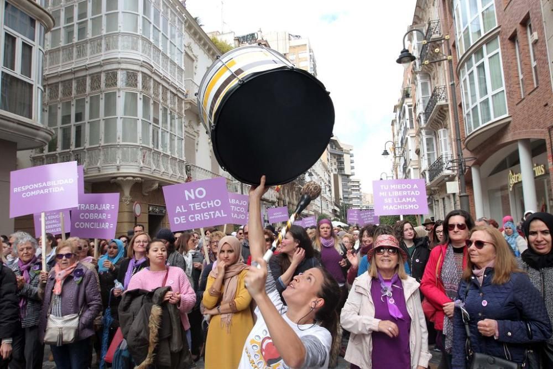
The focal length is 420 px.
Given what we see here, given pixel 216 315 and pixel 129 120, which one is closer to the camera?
pixel 216 315

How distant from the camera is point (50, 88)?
18734mm

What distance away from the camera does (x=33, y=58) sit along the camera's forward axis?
45.2ft

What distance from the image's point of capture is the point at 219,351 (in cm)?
375

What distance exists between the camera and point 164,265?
15.2 feet

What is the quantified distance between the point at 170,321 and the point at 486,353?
2842 mm

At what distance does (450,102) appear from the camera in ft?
78.8

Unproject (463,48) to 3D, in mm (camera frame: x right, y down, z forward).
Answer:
(7842, -5676, 17516)

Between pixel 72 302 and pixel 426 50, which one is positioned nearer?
pixel 72 302

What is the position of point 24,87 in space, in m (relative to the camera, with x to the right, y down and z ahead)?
(-8.06, -3.10, 13.38)

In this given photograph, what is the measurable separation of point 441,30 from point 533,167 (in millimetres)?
12350

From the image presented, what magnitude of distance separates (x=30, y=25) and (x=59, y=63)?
16.8 feet

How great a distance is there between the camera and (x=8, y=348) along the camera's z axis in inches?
173

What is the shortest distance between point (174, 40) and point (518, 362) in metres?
21.1

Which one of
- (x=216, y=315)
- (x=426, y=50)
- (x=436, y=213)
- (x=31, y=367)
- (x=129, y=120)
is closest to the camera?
(x=216, y=315)

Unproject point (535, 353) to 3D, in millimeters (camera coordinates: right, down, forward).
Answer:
(1850, 1211, 2992)

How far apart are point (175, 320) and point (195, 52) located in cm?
2292

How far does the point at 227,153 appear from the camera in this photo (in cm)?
186

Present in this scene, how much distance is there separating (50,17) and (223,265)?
46.2 feet

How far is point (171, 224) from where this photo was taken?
7.27 m

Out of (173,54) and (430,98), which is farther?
(430,98)

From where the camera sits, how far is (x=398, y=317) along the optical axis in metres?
3.33

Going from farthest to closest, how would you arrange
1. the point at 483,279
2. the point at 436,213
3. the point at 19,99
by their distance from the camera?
the point at 436,213
the point at 19,99
the point at 483,279
